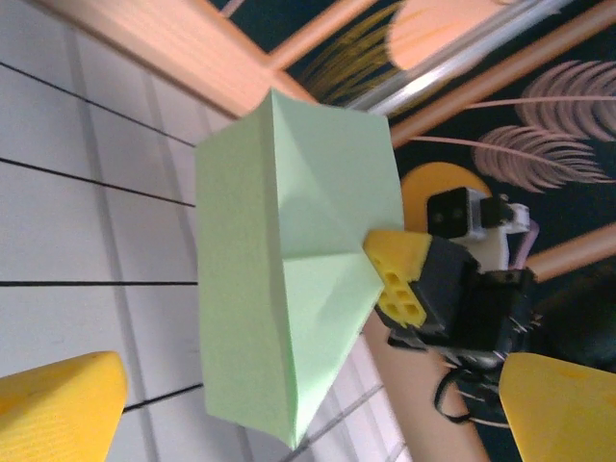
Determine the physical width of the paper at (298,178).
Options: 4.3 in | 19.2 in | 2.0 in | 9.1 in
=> 4.3 in
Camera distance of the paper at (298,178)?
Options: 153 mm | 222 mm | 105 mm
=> 222 mm
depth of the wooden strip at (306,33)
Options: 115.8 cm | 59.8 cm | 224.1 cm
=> 59.8 cm
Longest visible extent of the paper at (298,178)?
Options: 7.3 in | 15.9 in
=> 7.3 in
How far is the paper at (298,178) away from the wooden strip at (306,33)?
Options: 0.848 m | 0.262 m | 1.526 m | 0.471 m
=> 0.471 m
